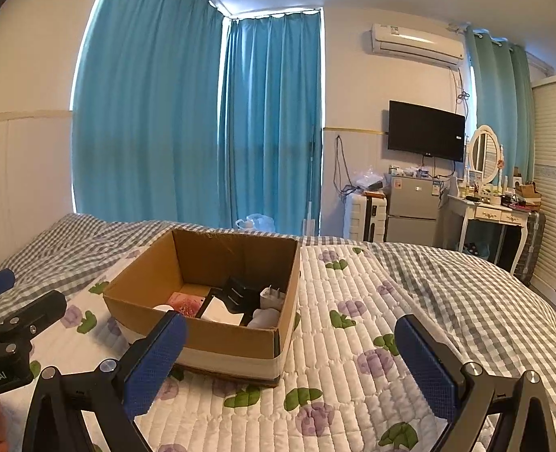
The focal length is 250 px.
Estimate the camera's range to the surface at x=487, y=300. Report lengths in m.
Looks like 0.26 m.
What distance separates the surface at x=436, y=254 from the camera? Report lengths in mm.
Estimated at 511 mm.
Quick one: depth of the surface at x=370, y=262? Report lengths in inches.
Maybe 19 in.
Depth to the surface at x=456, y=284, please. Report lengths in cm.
Depth: 34 cm.
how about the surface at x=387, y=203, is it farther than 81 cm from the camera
yes
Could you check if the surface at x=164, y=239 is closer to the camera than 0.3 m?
no
